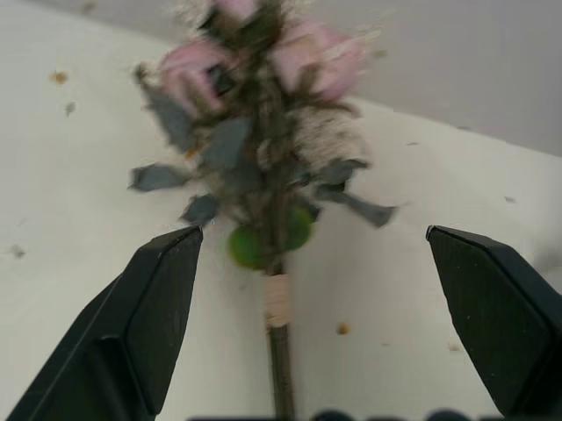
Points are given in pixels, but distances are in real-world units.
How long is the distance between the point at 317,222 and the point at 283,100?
0.275 feet

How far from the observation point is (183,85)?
17.7 centimetres

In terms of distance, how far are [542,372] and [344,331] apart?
151 mm

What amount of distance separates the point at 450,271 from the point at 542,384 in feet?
0.111

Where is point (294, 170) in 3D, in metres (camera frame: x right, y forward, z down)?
(0.007, 0.183, -0.022)

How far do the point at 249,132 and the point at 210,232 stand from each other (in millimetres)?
68

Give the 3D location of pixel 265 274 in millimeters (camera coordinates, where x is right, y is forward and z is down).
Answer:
(-8, 194, 35)

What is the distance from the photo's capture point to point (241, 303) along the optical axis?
19.8cm

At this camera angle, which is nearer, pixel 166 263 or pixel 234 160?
pixel 166 263

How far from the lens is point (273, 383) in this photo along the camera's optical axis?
187mm

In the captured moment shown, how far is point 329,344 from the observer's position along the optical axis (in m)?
0.202

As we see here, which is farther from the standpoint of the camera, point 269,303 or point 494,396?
point 269,303

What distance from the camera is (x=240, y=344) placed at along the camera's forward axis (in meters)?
0.190

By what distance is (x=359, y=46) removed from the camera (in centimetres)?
18.8

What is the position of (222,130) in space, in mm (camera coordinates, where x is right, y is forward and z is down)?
(-29, 174, -41)

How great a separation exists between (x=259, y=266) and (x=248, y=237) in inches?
0.71

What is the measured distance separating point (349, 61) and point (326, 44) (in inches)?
0.61

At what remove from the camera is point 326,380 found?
0.637ft

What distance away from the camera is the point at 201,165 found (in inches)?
7.91

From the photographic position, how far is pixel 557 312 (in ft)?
0.201

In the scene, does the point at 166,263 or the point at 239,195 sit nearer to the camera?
the point at 166,263
